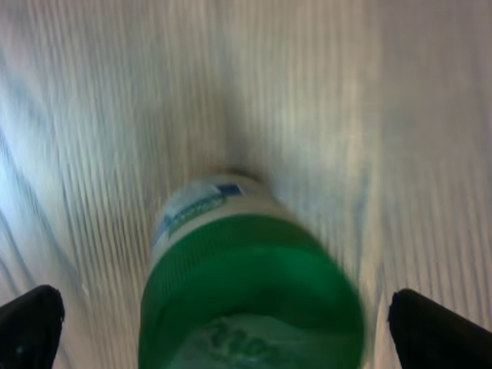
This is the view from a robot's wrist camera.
What distance is the green-lidded bottle near 251,305 from the robot's fingertips? Use a full sentence.
=> The separation between the fingertips and the green-lidded bottle near 251,305 measures 0.7 centimeters.
